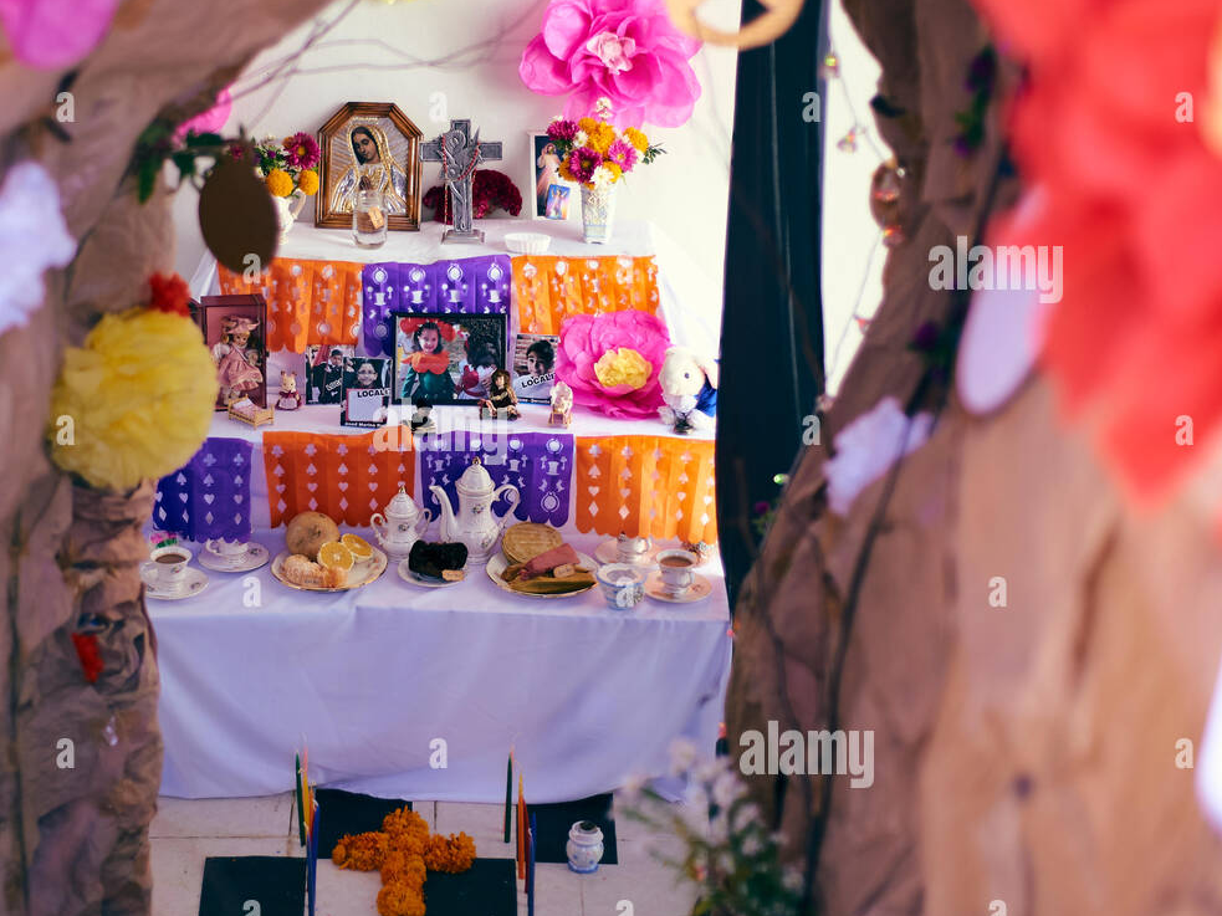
What's the depth to the framed photograph of child at pixel (x=446, y=356), in centimeters? -> around 452 cm
Estimate the distance that separates the framed photograph of child at pixel (x=446, y=356) and the white teapot at pixel (x=474, y=512). I need it in centimeters. -> around 44 cm
Is it the case that the small framed portrait at pixel (x=369, y=165) lies farther from the camera than point (x=83, y=705)? True or false? -> true
Nearer to camera: point (x=879, y=4), or the white teapot at pixel (x=474, y=512)? -> point (x=879, y=4)
What depth does the camera see the marigold flower arrangement at pixel (x=403, y=861) at, in centimeters? -> around 386 cm
How far does the camera sit from point (x=441, y=465), in centimeters? -> around 439 cm
